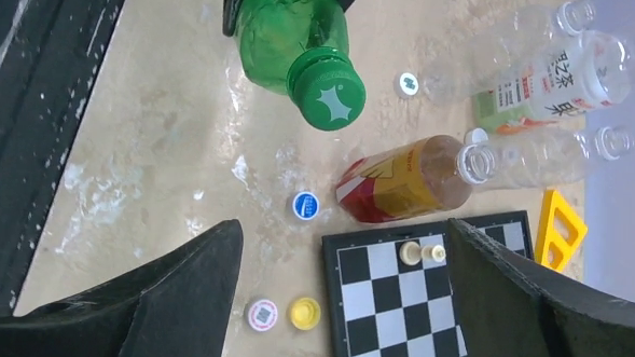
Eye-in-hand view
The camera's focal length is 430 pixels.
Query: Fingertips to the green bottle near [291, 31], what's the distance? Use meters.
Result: 0.104 metres.
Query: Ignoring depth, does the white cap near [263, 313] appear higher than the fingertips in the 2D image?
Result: No.
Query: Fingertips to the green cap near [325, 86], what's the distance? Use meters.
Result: 0.062 metres.
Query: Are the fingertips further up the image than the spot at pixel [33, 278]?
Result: Yes.
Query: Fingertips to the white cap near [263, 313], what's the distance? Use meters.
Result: 0.277 metres.
